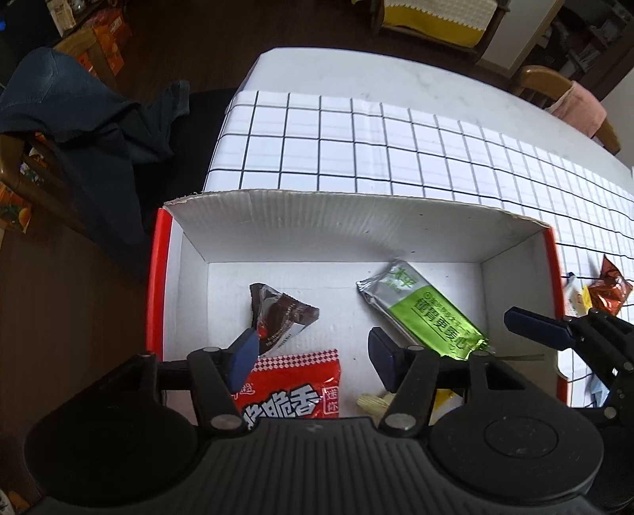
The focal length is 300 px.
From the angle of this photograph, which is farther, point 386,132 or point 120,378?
point 386,132

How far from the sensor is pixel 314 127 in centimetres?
30.8

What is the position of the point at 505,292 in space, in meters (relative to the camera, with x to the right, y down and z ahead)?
(0.177, 0.026, 0.234)

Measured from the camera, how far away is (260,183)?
282 mm

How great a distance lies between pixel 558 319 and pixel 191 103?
0.84 metres

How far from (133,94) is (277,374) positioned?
165.3 centimetres

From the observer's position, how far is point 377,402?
20.7 cm

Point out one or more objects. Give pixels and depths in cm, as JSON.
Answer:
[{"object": "white cardboard box", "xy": [337, 226], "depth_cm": 19.8}, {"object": "green packet", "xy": [424, 313], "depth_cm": 22.7}, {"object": "dark jacket", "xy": [79, 119], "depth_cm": 38.2}, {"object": "brown chocolate packet", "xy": [277, 317], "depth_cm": 21.2}, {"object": "red snack bag", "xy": [293, 392], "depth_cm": 20.4}]

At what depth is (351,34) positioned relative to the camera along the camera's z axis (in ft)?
4.57

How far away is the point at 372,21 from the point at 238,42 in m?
0.84

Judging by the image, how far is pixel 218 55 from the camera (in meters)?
1.27

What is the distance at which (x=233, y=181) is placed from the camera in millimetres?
279

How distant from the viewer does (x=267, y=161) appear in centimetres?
29.0

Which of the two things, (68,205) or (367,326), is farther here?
(68,205)

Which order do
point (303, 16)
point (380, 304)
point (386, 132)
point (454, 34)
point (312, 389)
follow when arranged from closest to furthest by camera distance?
point (312, 389), point (380, 304), point (386, 132), point (454, 34), point (303, 16)

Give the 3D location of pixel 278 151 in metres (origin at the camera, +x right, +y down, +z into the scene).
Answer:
(-0.037, -0.118, 0.294)

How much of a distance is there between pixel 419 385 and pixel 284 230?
0.481 feet

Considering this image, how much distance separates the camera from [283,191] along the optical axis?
159mm
